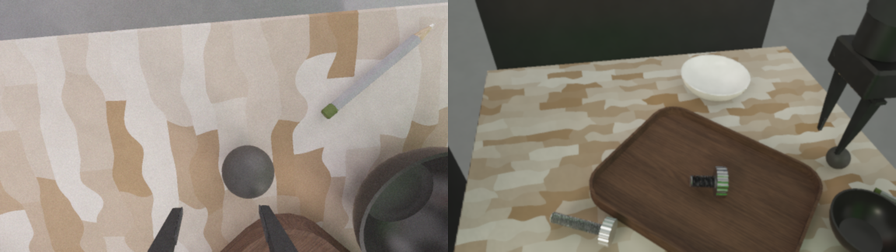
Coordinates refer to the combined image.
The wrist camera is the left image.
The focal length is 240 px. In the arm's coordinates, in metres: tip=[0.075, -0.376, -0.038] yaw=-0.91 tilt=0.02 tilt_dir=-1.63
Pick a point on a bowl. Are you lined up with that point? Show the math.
Bowl: pixel (404, 203)
Going straight down, the gripper lands at: (219, 179)
Offset right in the picture ≈ 0.167 m
Offset up in the picture ≈ -0.028 m
Picture right, in the arm's axes = (cos(yaw), sin(yaw)) = (cos(-0.91), sin(-0.91)) = (0.614, -0.790)
Picture up, in the arm's axes = (-sin(yaw), cos(yaw)) = (0.790, 0.614)
Move = offset right · picture right + offset up · picture up = 0.167 · (0.614, -0.790) + (-0.028) · (0.790, 0.614) = (0.080, -0.149) m
New position = tip + move = (0.075, -0.376) + (0.080, -0.149) = (0.155, -0.525) m
Length of the move = √(0.080² + (-0.149)²) = 0.169 m
Lined up (within 0.02 m)? 0.169 ≥ 0.02, so no
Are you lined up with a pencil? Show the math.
Pencil: pixel (375, 72)
Going straight down, the gripper lands at: (219, 179)
Offset right in the picture ≈ 0.115 m
Offset up in the picture ≈ 0.089 m
Picture right, in the arm's axes = (cos(yaw), sin(yaw)) = (cos(-0.91), sin(-0.91)) = (0.614, -0.790)
Picture up, in the arm's axes = (-sin(yaw), cos(yaw)) = (0.790, 0.614)
Move = offset right · picture right + offset up · picture up = 0.115 · (0.614, -0.790) + 0.089 · (0.790, 0.614) = (0.141, -0.036) m
New position = tip + move = (0.075, -0.376) + (0.141, -0.036) = (0.216, -0.412) m
Length of the move = √(0.141² + (-0.036)²) = 0.146 m
Lined up (within 0.02 m)? 0.146 ≥ 0.02, so no
